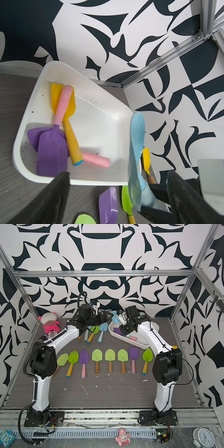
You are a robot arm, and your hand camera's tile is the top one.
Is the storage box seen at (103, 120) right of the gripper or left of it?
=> left
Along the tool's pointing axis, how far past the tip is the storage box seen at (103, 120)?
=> 33.4 centimetres
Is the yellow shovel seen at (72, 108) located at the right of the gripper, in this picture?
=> no
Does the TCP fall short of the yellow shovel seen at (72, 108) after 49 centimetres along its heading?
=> no
